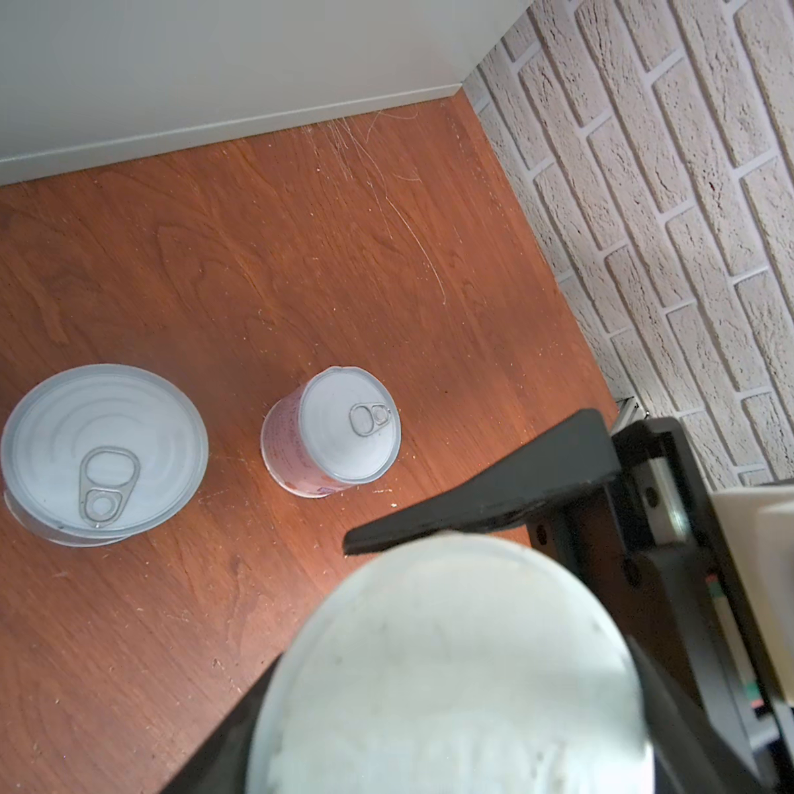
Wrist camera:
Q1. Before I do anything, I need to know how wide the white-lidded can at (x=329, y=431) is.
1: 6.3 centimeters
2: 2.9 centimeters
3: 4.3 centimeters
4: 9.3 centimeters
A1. 4

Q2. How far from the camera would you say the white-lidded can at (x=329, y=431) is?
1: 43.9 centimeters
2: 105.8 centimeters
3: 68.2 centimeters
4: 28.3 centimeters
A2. 4

